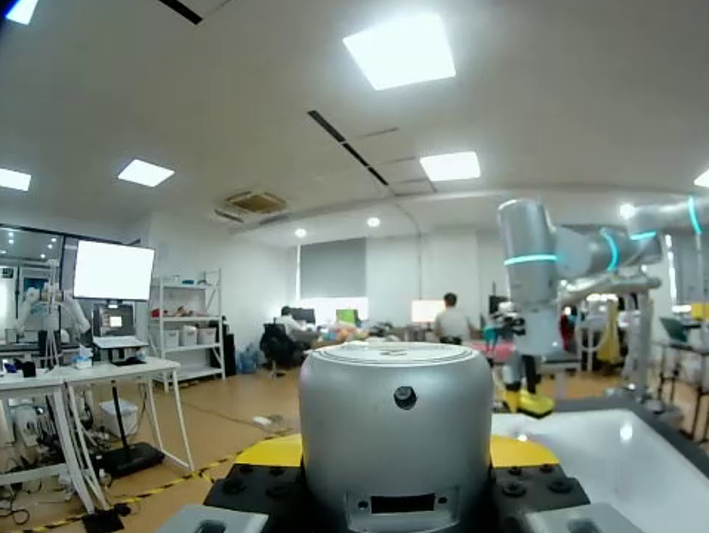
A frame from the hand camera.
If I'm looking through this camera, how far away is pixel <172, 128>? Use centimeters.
231.9 centimeters
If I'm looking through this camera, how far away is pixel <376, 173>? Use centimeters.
362.4 centimeters
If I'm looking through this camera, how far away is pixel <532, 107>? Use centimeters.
205.4 centimeters
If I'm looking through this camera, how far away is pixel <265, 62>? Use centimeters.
175.7 centimeters
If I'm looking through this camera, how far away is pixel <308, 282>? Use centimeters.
592.1 centimeters
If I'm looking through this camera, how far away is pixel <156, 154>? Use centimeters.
268.7 centimeters
